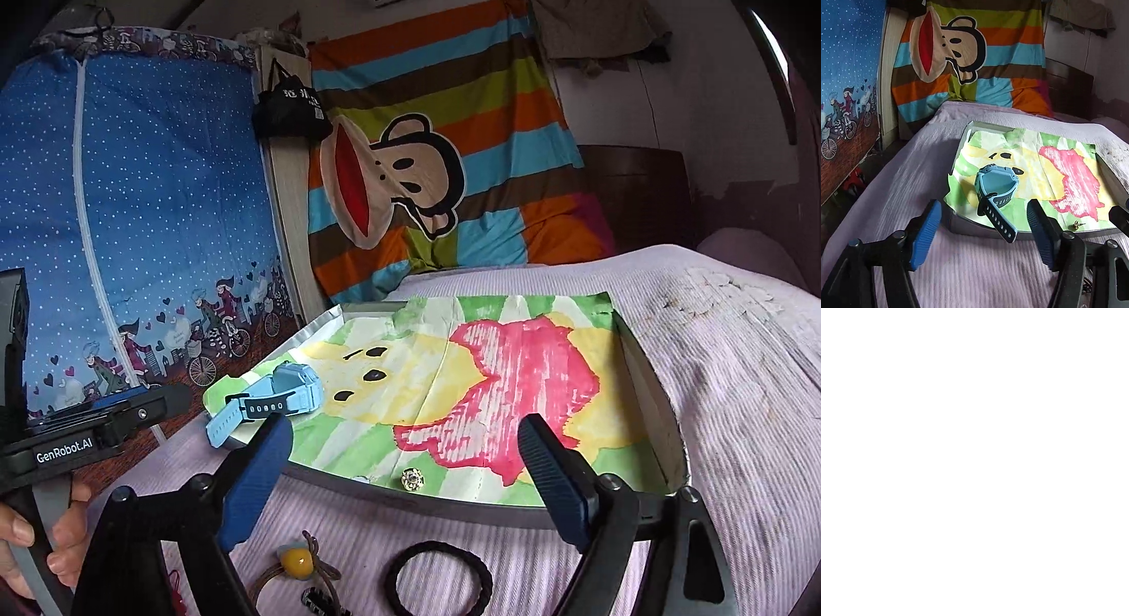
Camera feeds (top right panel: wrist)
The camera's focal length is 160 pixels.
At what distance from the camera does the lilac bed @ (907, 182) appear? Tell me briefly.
Close to 227 mm.

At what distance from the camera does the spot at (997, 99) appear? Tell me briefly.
Close to 1129 mm.

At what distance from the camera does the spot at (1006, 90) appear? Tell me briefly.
Close to 1167 mm.

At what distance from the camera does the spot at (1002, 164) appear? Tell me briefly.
Close to 291 mm.

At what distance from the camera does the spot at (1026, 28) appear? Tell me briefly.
Close to 1104 mm.

